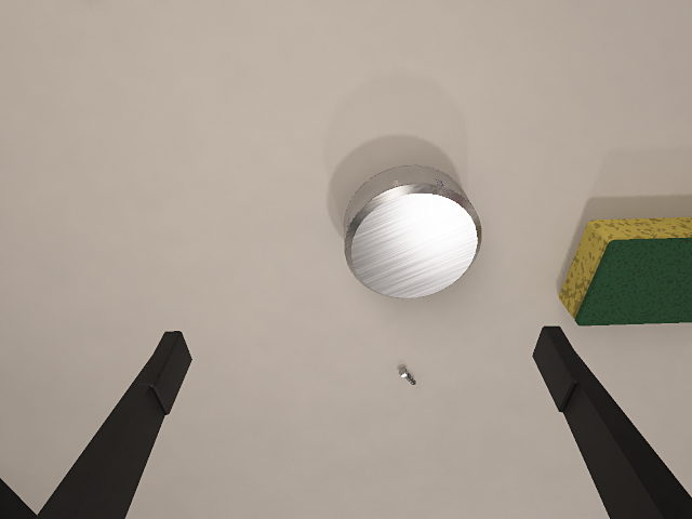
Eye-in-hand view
Operator: Need depth of the sponge at column 631, row 273 from the camera.
Robot: It's about 25.9cm away.
Operator: Need depth of the can at column 410, row 233 from the camera.
Robot: The can at column 410, row 233 sits about 23.4cm away.
Operator: Would you say the surface at column 344, row 381 or the surface at column 510, row 502 is farther from the camera?
Robot: That's the surface at column 510, row 502.
Operator: Depth comparison between the surface at column 32, row 415 and the surface at column 483, row 453: which is farther?
Robot: The surface at column 483, row 453 is the more distant one.
Operator: Is the gap between the camera and the bolt at column 407, row 375 smaller than 90cm? Yes or no?
Robot: yes
Operator: Tell me how far it is between the sponge at column 631, row 273 and the bolt at column 407, row 375.
Robot: Around 19.1cm, point to point.
Operator: Please tell me the depth of the surface at column 559, row 453 as seen from the camera.
Robot: The surface at column 559, row 453 sits about 45.4cm away.
